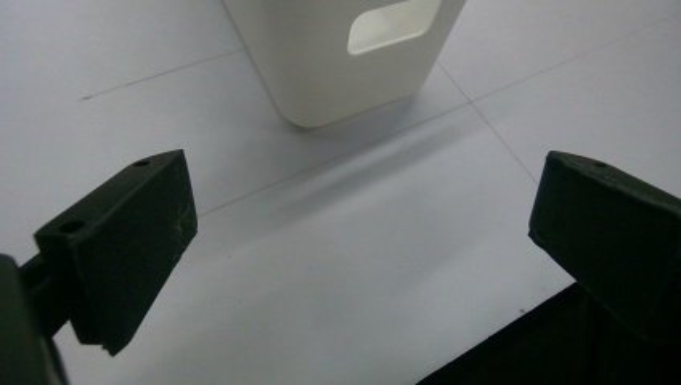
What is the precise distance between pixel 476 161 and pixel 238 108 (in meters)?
0.133

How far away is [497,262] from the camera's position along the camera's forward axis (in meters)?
0.165

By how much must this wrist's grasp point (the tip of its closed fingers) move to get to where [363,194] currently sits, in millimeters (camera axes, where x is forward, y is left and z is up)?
(67, -7, -6)

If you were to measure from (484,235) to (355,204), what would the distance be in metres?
0.065

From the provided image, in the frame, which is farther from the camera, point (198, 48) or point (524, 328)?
point (198, 48)

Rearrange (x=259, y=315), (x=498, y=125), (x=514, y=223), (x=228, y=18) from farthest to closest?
1. (x=228, y=18)
2. (x=498, y=125)
3. (x=514, y=223)
4. (x=259, y=315)

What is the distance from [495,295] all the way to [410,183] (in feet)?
0.216

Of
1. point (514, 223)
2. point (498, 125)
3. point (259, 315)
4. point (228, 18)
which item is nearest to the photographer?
point (259, 315)

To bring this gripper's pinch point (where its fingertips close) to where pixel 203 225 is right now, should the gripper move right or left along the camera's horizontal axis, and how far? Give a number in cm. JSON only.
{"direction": "left", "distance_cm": 6.9}

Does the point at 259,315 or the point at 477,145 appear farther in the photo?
the point at 477,145

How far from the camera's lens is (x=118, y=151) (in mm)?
175

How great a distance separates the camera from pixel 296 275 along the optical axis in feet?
0.510

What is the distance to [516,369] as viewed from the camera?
14.5 centimetres

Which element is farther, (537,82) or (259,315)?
(537,82)

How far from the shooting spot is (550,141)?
19.7cm

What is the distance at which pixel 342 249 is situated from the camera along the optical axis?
162 millimetres

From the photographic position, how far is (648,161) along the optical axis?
0.646 feet

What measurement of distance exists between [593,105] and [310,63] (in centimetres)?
18.3

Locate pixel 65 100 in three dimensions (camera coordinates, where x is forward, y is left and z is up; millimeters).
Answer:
(185, 148, 50)

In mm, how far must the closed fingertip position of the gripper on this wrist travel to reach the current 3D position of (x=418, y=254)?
73

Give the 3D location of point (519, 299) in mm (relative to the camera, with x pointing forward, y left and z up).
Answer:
(158, -82, -49)

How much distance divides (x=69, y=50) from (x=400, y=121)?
0.639 feet

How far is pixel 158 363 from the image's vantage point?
0.448ft

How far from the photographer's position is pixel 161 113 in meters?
0.186

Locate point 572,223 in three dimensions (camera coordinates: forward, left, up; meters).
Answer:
(0.074, -0.050, -0.007)

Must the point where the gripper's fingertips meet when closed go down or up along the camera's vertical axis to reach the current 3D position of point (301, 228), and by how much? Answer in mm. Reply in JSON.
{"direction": "down", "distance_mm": 22}

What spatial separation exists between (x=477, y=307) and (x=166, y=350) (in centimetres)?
13.3
